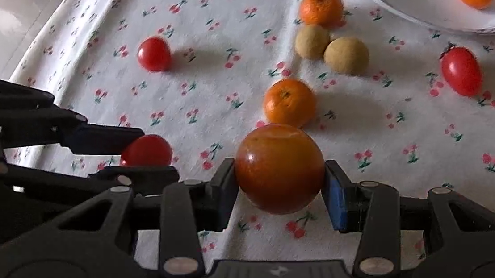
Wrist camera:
<question>Which sits closer to the camera, the small orange @ (288, 103) or the big orange fruit @ (278, 162), in this frame? Answer in a sentence.</question>
<answer>Between the small orange @ (288, 103) and the big orange fruit @ (278, 162), the one more in the foreground is the big orange fruit.</answer>
<question>I need the width of the big orange fruit @ (278, 162). Answer in a sentence.</question>
<answer>A grasp on the big orange fruit @ (278, 162) requires a jaw opening of about 3.6 centimetres.</answer>
